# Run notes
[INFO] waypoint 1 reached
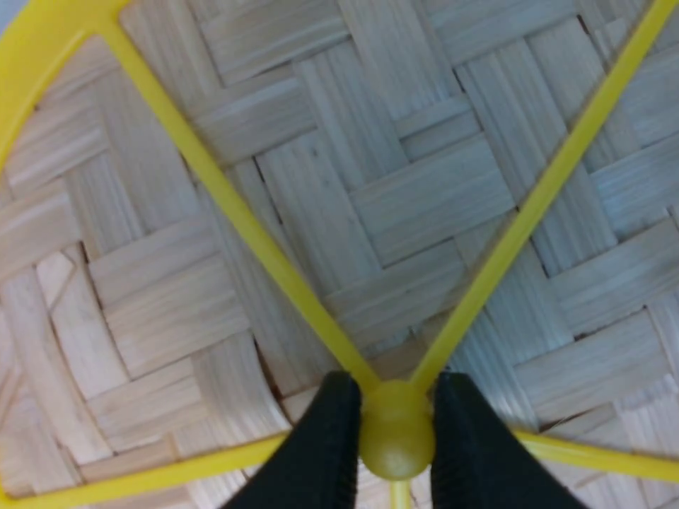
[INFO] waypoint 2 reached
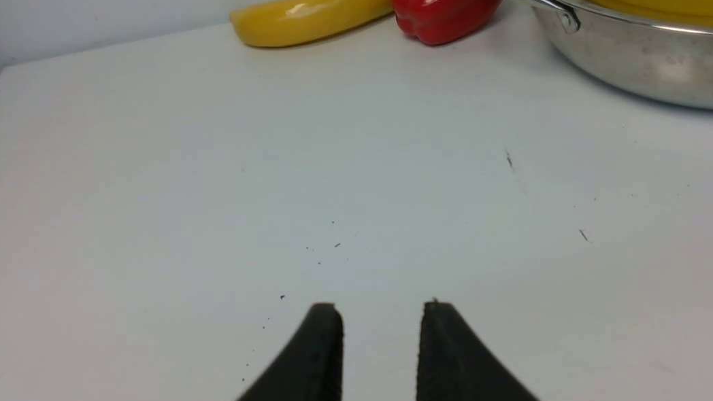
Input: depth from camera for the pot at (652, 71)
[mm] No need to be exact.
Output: Its depth is about 330 mm.
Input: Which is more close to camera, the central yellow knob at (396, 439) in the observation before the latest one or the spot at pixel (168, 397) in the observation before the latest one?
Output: The central yellow knob at (396, 439) in the observation before the latest one is closer.
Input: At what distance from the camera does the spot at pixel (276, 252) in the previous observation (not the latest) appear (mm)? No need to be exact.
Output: The camera is 127 mm from the spot at pixel (276, 252) in the previous observation (not the latest).
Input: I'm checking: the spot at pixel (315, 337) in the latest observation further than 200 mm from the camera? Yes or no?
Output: no
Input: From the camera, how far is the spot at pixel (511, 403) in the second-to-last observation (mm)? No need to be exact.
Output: The spot at pixel (511, 403) in the second-to-last observation sits about 123 mm away.
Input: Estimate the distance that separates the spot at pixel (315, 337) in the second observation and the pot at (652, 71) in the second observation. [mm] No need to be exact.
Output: About 300 mm apart.
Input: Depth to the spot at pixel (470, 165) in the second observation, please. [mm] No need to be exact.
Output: That's 352 mm.
